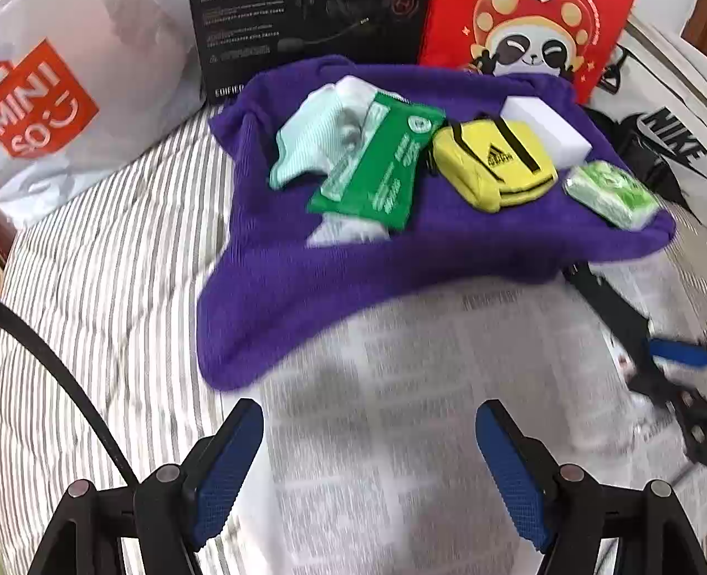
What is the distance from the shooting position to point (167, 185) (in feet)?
0.77

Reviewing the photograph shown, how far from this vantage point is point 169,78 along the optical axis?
22.8 centimetres

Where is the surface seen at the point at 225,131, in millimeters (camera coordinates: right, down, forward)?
(-93, -114, 216)

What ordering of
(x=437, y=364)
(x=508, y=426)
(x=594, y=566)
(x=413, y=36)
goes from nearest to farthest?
(x=594, y=566) < (x=508, y=426) < (x=437, y=364) < (x=413, y=36)

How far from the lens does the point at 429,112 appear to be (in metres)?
0.23

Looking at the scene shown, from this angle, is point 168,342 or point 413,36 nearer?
point 168,342

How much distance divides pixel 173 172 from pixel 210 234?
8.7 centimetres

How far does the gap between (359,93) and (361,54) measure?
97 mm

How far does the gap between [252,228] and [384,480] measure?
138 mm

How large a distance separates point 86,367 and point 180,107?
9.39 inches

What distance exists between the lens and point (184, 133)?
268 millimetres

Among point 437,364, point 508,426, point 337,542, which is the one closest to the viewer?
point 508,426

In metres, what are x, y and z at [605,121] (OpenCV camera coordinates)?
(0.312, -0.219, 0.304)

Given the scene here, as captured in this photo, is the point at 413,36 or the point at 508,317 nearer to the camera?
the point at 508,317

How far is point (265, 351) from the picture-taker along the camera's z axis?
169mm

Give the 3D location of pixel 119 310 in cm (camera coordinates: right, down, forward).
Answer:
(-15.2, 1.2, 18.3)

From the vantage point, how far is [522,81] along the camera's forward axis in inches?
10.98

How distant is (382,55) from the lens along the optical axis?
10.77 inches

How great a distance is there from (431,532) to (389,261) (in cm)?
13.7

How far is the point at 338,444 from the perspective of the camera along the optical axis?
0.15 meters

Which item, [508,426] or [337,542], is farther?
[337,542]

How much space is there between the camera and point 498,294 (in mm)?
195

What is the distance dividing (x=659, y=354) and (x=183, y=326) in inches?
12.50
